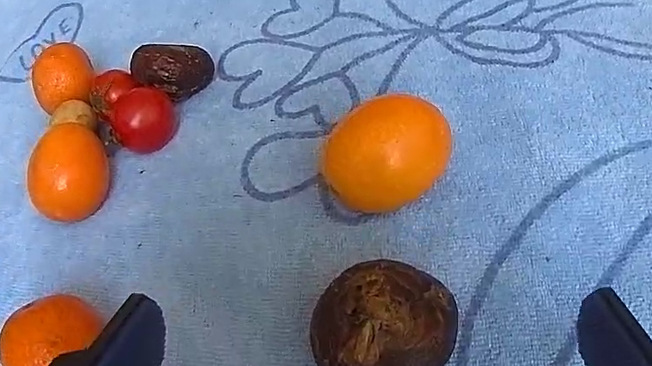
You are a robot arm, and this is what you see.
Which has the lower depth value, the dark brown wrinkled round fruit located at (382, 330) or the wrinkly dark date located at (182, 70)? the dark brown wrinkled round fruit
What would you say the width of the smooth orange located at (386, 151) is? 43 mm
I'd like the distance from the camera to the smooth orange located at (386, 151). 164 mm
